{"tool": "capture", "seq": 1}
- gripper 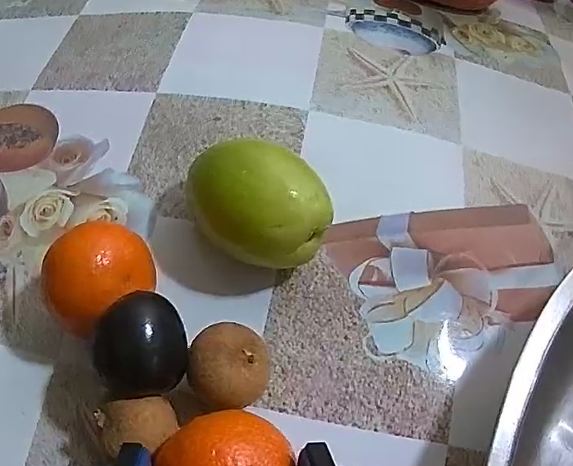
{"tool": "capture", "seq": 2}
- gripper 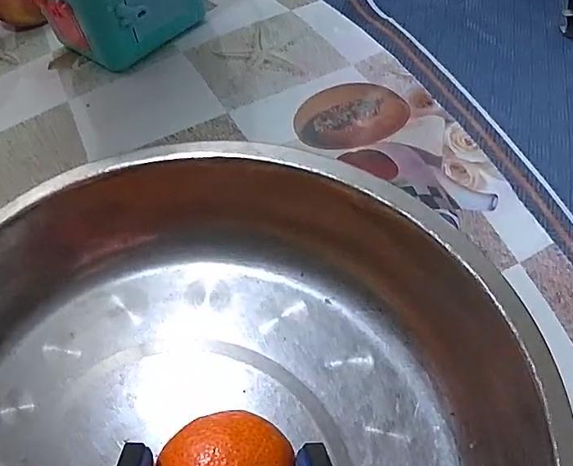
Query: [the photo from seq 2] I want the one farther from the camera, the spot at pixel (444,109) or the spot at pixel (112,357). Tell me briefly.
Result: the spot at pixel (444,109)
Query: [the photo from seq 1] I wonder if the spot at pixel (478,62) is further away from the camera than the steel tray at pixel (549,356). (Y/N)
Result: Y
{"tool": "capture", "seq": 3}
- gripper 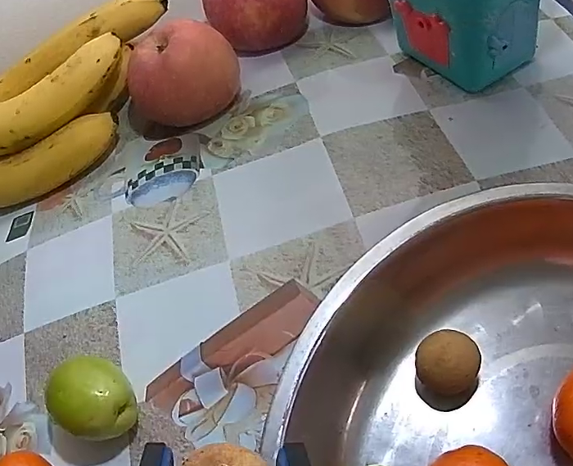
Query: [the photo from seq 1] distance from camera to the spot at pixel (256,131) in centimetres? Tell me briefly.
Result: Somewhere near 20.8 centimetres.
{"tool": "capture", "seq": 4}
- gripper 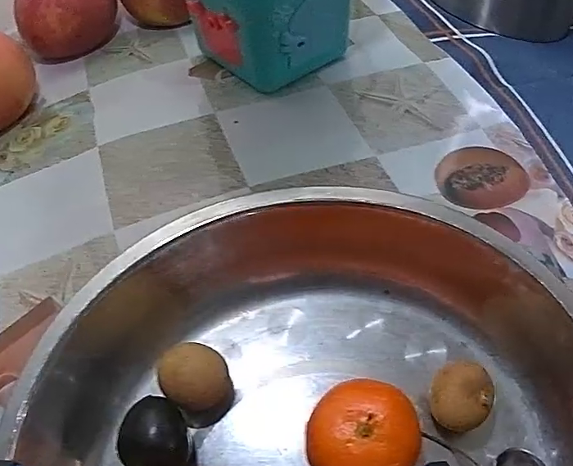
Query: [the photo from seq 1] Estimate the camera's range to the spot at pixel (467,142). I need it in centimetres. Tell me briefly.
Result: 21.2 centimetres or so.
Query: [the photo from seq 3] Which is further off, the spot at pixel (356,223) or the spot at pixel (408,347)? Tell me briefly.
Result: The spot at pixel (356,223).
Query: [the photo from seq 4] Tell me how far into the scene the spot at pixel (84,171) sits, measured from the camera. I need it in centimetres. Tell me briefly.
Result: About 25.3 centimetres.
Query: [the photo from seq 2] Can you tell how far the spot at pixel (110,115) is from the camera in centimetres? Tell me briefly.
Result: Roughly 23.9 centimetres.
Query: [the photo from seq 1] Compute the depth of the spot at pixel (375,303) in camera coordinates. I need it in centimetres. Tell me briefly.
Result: 17.2 centimetres.
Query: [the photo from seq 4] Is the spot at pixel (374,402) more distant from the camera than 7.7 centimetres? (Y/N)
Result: Y
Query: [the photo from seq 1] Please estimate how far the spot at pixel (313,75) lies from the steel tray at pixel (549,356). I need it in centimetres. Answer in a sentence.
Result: My estimate is 15.6 centimetres.
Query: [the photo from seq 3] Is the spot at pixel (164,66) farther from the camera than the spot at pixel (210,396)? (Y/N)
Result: Y
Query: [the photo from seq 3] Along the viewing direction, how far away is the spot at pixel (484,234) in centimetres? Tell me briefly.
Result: Roughly 20.5 centimetres from the viewpoint.
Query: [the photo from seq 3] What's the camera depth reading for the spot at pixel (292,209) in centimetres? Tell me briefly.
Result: Roughly 26.4 centimetres from the viewpoint.
